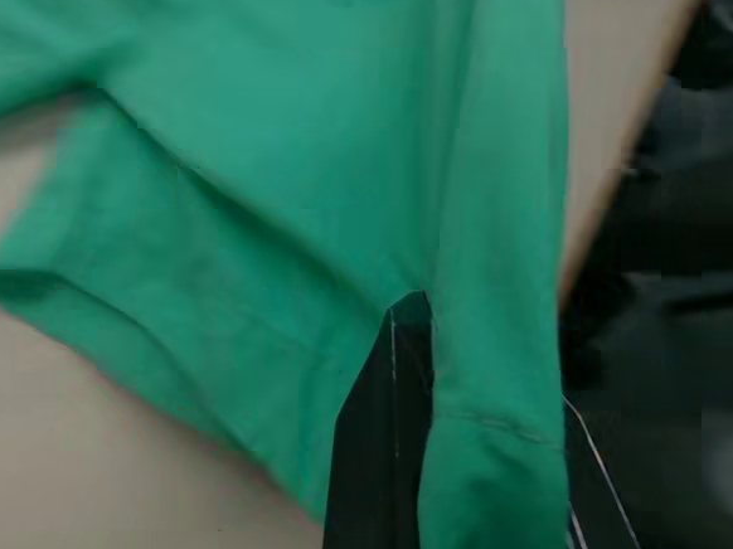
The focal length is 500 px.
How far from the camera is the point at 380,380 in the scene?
0.068 meters

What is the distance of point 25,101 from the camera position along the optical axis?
0.672 ft

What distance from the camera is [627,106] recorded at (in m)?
0.214

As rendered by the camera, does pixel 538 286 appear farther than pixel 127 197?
No

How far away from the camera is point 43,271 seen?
0.173 meters

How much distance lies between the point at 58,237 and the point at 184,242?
4.7 cm

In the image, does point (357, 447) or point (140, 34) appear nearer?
point (357, 447)

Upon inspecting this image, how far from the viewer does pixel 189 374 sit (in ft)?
0.494

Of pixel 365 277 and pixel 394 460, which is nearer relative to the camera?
pixel 394 460

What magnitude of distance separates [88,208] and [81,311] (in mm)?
38

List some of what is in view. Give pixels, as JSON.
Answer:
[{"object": "shorts", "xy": [292, 158]}]

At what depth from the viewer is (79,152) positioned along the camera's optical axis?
19.4cm

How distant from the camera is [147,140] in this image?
196 millimetres

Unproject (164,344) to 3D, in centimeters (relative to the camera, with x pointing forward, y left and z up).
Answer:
(15.9, 6.4, -2.2)

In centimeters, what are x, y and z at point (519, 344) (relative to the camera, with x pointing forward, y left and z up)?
(6.0, -1.9, -0.9)

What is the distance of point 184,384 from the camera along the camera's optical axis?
15.3cm

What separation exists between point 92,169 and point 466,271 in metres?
0.176
